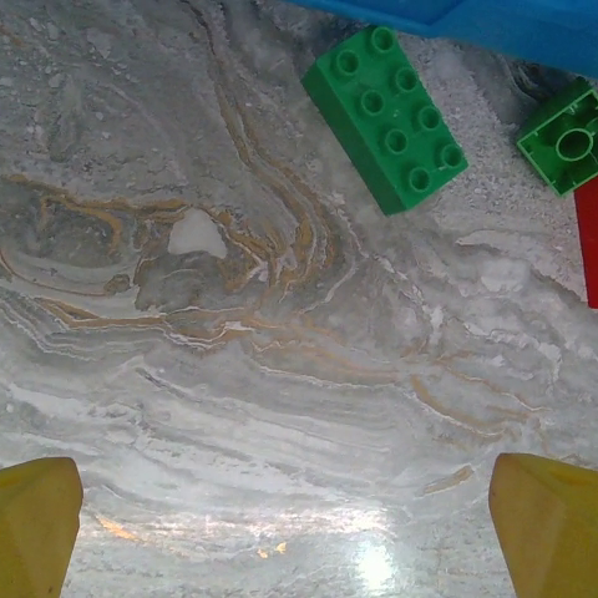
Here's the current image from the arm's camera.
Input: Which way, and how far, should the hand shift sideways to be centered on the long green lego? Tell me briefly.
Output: 3.7 cm right, more or less.
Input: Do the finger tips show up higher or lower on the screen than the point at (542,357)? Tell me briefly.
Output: In the 2D image, the finger tips appear lower than the point at (542,357).
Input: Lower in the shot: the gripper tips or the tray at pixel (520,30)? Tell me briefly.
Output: In the shot, the gripper tips appear lower than the tray at pixel (520,30).
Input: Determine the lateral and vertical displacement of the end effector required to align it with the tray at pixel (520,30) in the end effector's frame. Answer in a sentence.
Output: Shift it 7.9 cm right and 8.3 cm up.
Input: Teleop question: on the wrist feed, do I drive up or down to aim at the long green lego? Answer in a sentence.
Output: Go up.
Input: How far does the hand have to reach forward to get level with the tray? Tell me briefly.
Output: Still 11.8 cm.
